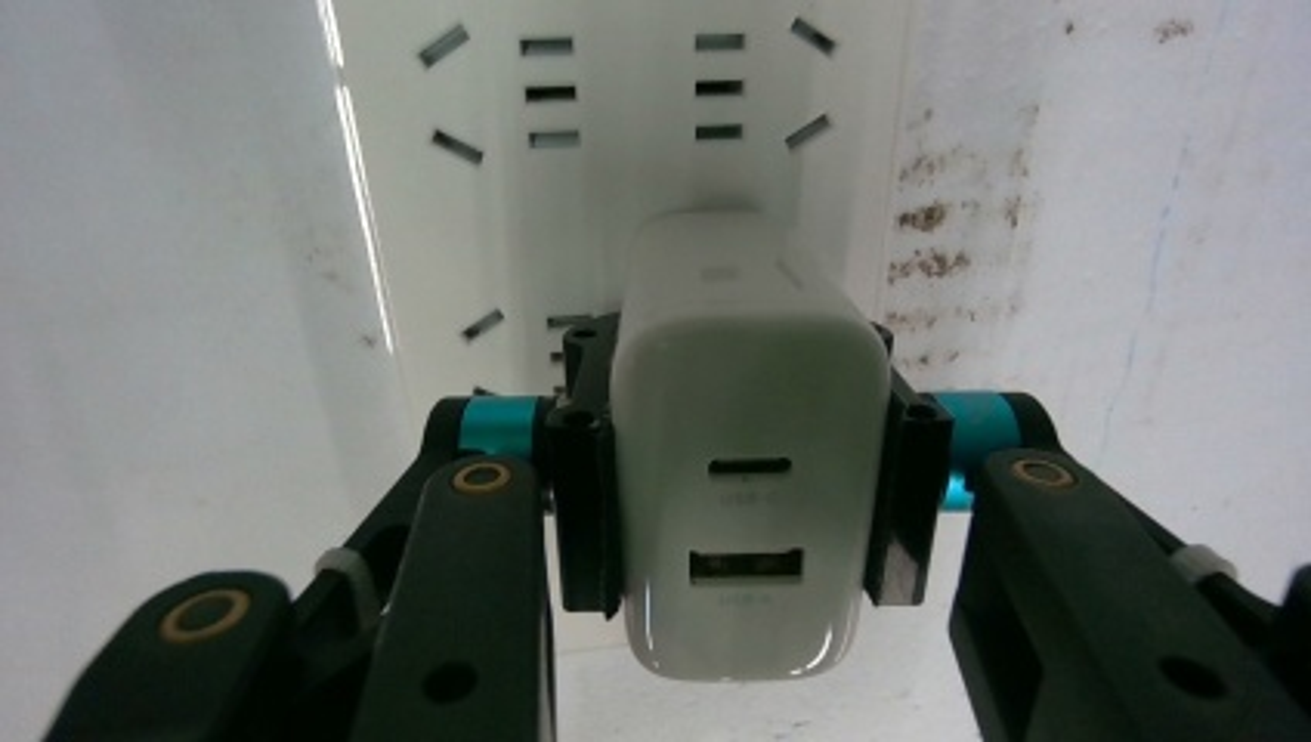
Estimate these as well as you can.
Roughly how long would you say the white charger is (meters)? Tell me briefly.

End to end, the white charger spans about 0.069 m.

